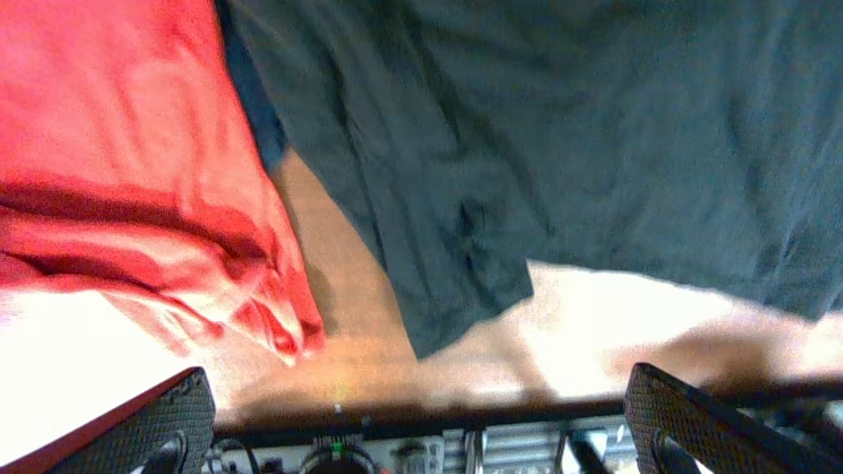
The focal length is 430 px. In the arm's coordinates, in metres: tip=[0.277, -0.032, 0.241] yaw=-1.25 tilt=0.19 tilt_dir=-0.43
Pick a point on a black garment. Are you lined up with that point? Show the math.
Black garment: at (593, 133)
Going straight down, the gripper lands at: (379, 185)
Offset right in the picture ≈ 0.170 m
Offset up in the picture ≈ 0.037 m
Picture right, in the arm's axes = (cos(yaw), sin(yaw)) = (cos(-1.25), sin(-1.25)) = (0.315, -0.949)
Picture up, in the arm's axes = (-sin(yaw), cos(yaw)) = (0.949, 0.315)
Move = offset right × picture right + offset up × picture up = 0.170 × (0.315, -0.949) + 0.037 × (0.949, 0.315) = (0.089, -0.150) m
New position = tip + move = (0.277, -0.032) + (0.089, -0.150) = (0.366, -0.182) m
Distance to move = √(0.089² + (-0.150)²) = 0.174 m
Lined up (within 0.02 m)? 0.174 ≥ 0.02, so no
